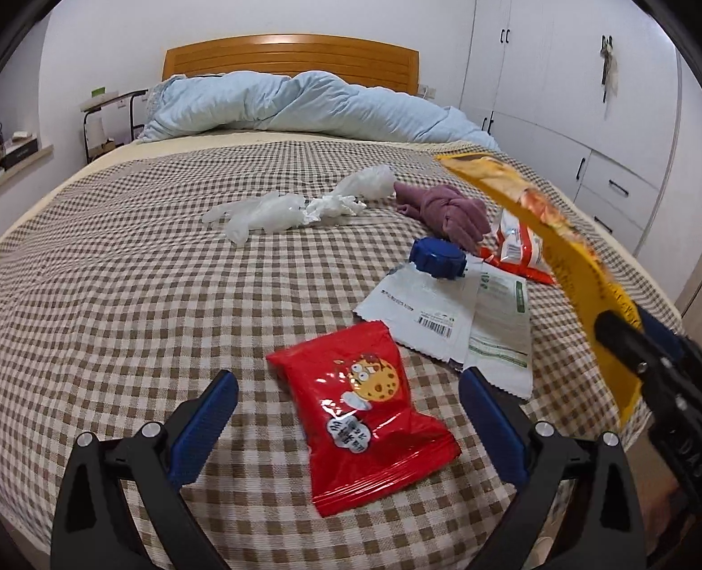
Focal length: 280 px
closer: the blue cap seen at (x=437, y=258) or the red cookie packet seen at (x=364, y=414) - the red cookie packet
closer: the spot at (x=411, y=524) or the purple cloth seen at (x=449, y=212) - the spot at (x=411, y=524)
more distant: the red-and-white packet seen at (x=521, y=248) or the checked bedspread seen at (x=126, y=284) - the red-and-white packet
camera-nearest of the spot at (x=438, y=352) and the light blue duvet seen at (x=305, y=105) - the spot at (x=438, y=352)
